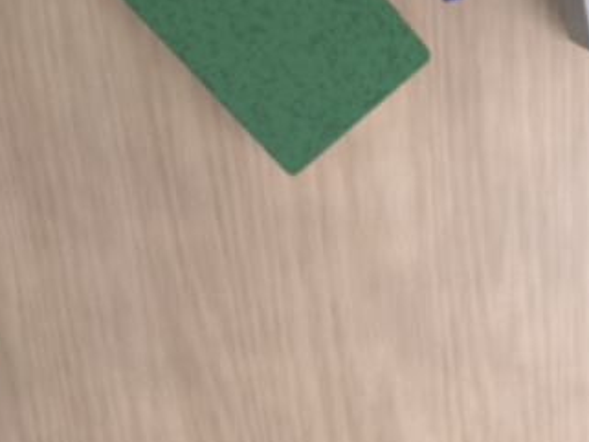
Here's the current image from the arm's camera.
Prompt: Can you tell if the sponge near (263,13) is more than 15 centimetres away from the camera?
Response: yes

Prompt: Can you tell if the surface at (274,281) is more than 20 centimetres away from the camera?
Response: yes

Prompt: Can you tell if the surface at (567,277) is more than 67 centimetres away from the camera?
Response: no

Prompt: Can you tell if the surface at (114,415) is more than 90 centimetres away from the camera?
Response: no

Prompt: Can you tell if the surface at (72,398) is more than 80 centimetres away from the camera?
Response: no

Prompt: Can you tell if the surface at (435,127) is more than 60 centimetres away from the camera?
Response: no

